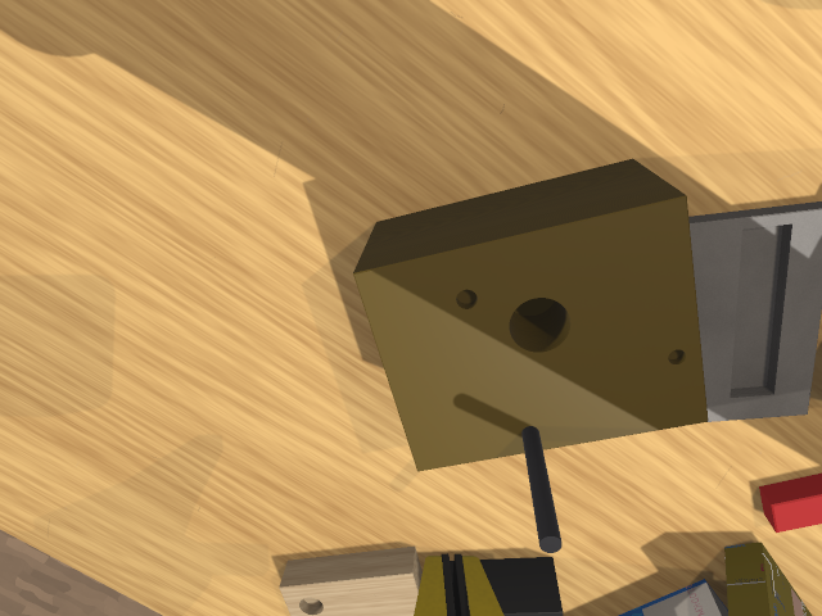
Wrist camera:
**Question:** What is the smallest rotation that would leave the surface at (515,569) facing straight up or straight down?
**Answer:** 90 degrees

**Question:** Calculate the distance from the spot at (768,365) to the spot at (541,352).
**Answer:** 6 in

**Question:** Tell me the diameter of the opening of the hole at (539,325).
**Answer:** 1 in

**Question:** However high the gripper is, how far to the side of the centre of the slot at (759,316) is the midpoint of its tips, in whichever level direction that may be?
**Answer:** 6 in

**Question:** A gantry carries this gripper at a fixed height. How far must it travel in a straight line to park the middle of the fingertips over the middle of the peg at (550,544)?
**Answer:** 3 in

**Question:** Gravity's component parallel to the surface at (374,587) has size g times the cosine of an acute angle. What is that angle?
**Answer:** 90 degrees

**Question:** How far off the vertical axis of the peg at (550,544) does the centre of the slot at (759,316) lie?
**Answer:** 5 in

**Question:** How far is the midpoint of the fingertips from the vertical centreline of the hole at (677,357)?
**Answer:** 4 in

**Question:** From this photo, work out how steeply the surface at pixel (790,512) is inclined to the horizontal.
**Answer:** 0 degrees

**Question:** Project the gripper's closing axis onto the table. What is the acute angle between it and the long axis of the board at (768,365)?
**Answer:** 80 degrees

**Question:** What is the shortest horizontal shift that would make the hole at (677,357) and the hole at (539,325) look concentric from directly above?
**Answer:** 2 in

